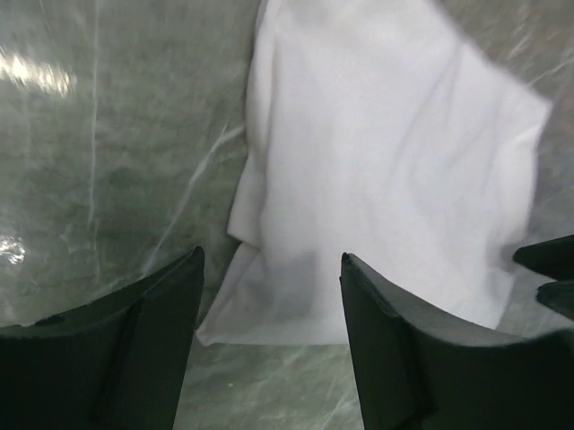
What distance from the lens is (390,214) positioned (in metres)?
0.216

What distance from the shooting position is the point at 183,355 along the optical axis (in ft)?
0.404

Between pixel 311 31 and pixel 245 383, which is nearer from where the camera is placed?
pixel 311 31

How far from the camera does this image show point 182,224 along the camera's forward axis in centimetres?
17.4

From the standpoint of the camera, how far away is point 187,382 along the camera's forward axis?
19.1cm

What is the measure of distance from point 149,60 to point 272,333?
0.146 m

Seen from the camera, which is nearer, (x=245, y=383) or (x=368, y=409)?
(x=368, y=409)

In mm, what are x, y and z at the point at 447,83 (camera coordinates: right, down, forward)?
(109, -90, 233)

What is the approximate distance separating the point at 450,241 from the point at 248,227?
15.2cm

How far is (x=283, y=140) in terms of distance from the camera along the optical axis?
0.170m

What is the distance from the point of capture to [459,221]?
25.8 centimetres

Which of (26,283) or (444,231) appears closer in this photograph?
(26,283)

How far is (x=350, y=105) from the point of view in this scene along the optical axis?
190mm

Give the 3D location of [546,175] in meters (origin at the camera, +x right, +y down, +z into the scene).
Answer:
(0.298, -0.048, 0.396)

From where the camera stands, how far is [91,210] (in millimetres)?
151

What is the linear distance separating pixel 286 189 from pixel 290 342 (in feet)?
0.280

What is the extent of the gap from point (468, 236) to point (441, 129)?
0.084m
